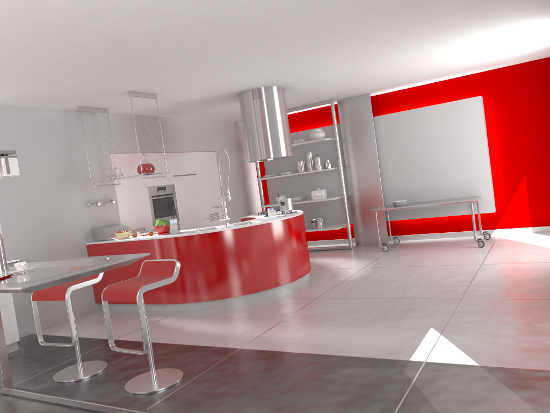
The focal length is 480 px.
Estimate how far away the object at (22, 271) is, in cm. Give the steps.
Opposite edges: (8, 271), (33, 270)
Real span ≈ 14.6 cm
Span in the image = √((33 − 8)² + (271 − 270)²) = 25 px
Depth = focal length × real span / span in the image = 480 × 14.6 / 25 = 280.3 cm
